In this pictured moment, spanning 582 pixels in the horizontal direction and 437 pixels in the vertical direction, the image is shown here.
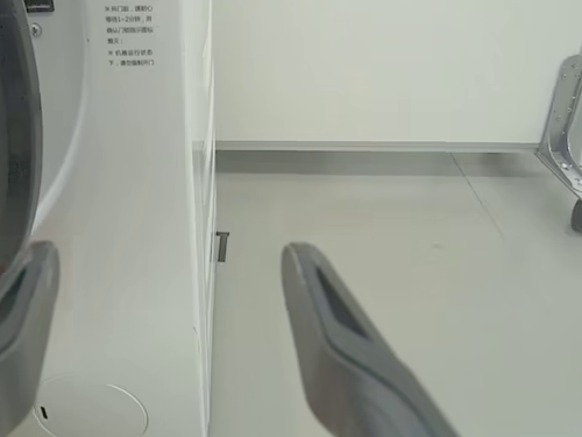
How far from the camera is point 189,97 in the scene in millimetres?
347

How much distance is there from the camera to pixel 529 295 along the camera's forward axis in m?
0.86

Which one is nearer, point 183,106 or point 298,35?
point 183,106

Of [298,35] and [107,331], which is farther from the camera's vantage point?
[298,35]

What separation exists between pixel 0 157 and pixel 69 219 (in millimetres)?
126

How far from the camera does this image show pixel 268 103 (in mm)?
1008

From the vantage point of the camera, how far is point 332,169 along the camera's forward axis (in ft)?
3.67

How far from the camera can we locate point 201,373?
0.49 m

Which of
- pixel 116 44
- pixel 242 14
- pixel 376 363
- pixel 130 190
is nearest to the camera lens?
pixel 376 363

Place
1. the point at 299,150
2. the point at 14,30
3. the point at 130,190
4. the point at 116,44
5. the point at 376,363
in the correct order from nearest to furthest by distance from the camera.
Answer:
the point at 376,363 < the point at 14,30 < the point at 116,44 < the point at 130,190 < the point at 299,150

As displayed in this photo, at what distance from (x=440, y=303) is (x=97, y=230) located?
55.5 cm

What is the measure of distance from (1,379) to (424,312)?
0.77m

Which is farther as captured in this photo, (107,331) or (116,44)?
(107,331)

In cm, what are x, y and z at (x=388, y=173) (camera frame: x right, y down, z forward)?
(17.0, -8.4, 112.2)

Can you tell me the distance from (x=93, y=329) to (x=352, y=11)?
0.69 meters

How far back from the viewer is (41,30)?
32.3 cm

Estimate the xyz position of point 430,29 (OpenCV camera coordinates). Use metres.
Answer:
(0.209, -0.294, 0.959)

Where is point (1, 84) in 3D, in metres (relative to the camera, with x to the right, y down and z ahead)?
(-0.130, -0.061, 0.237)

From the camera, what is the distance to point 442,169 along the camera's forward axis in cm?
114.2

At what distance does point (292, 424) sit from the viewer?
62.7 cm

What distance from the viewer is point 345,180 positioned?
109.0 centimetres

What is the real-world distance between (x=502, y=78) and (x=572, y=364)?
1.551ft

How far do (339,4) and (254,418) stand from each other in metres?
0.63
